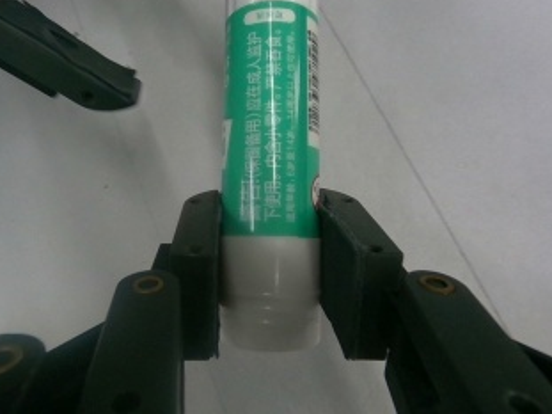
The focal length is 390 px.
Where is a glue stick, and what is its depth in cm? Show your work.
Position in the image: (268, 187)
Edges: (224, 169), (316, 169)
Apparent size = 316 - 224 = 92 px
True size ≈ 1.9 cm
Depth = focal length × true size / apparent size = 390 × 1.9 / 92 = 8.1 cm
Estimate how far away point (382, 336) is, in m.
0.071
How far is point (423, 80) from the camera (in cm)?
13.0
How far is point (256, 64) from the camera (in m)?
0.077
